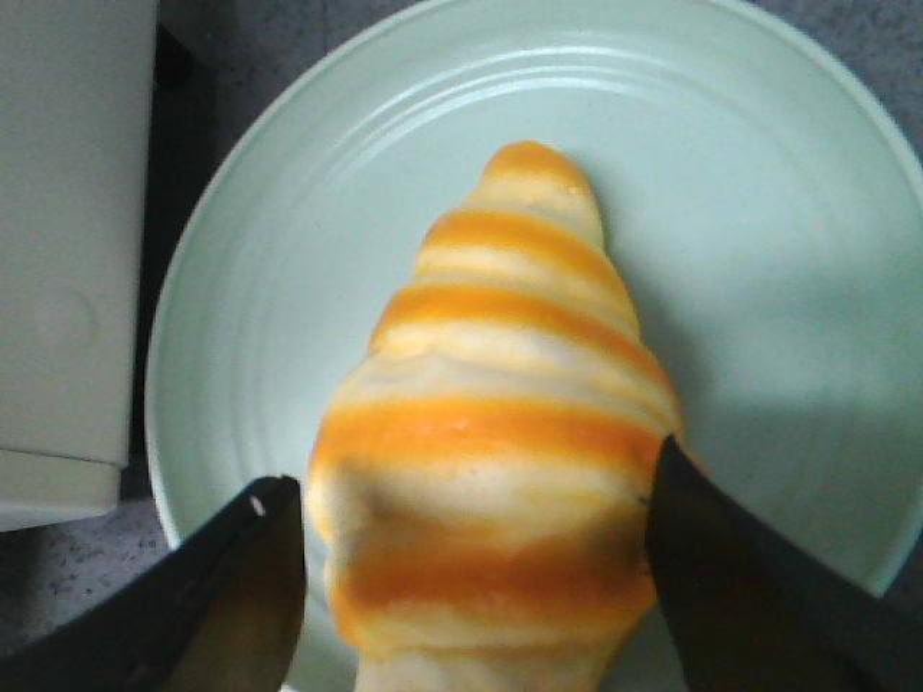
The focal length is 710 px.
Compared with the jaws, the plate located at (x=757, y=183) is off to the right.
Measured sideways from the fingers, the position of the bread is 2 mm to the right.
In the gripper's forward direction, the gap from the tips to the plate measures 81 mm.
